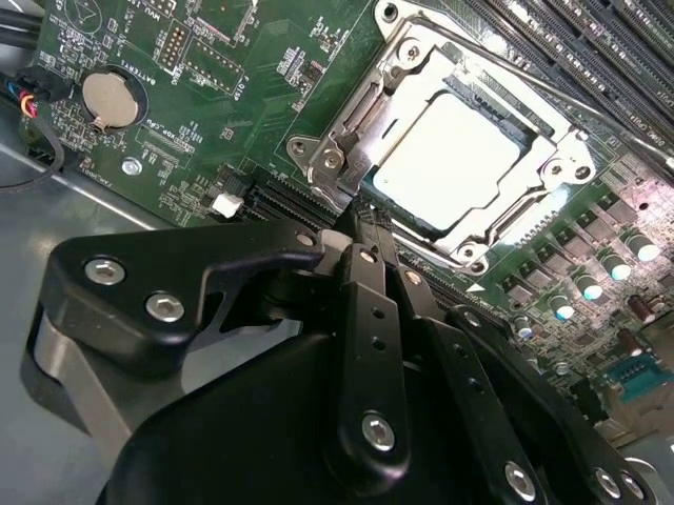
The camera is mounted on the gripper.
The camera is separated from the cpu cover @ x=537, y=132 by 14.6 cm.
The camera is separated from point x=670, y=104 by 14.3 cm.
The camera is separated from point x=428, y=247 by 18.0 cm.
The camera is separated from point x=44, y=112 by 15.9 cm.
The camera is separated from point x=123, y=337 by 6.5 cm.
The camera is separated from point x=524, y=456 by 7.0 cm.
